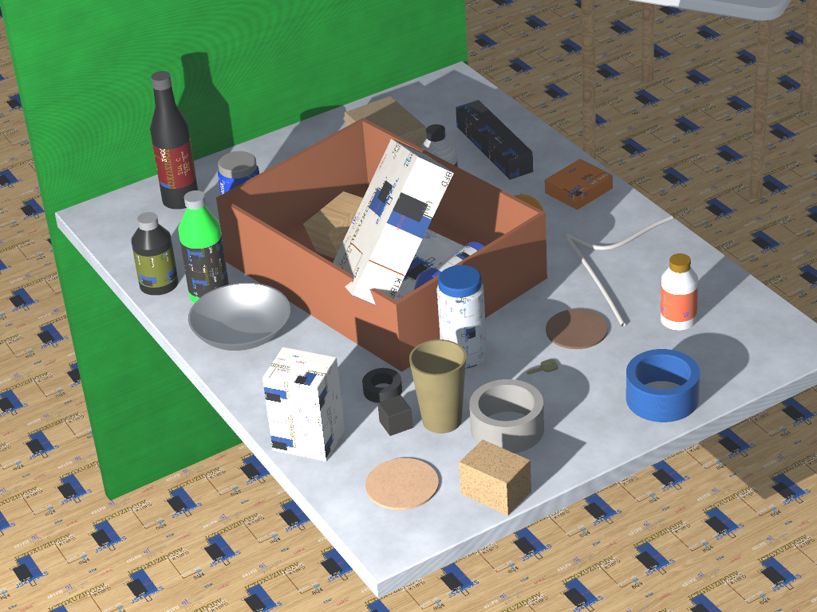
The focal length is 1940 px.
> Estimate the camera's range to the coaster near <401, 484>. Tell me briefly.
About 2.57 meters.
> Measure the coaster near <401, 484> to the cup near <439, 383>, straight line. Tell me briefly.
It comes to 0.14 meters.
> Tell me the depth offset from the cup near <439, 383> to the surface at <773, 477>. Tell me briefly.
About 0.87 meters further away.
